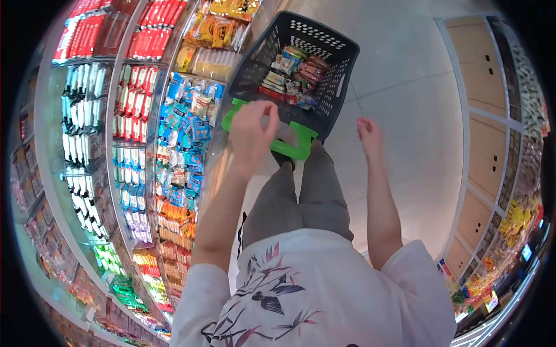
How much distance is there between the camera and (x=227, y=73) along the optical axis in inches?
24.33

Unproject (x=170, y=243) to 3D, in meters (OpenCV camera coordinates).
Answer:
(-0.785, 0.460, 0.973)

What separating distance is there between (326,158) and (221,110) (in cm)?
48.7

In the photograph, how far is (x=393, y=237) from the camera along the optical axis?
0.322 meters

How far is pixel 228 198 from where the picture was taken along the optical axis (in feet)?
1.062

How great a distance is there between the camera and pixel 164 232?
3.190 feet

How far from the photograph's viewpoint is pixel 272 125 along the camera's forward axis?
0.308 meters

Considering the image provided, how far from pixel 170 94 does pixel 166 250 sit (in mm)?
1035

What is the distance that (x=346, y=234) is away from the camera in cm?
46.3

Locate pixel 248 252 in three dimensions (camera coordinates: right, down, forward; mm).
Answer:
(-87, 183, 395)

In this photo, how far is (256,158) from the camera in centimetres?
31.7

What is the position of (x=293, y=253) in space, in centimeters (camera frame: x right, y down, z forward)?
(1.6, 14.0, 30.4)

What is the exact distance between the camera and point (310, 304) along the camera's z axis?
175 mm

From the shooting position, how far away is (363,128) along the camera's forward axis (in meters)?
0.434
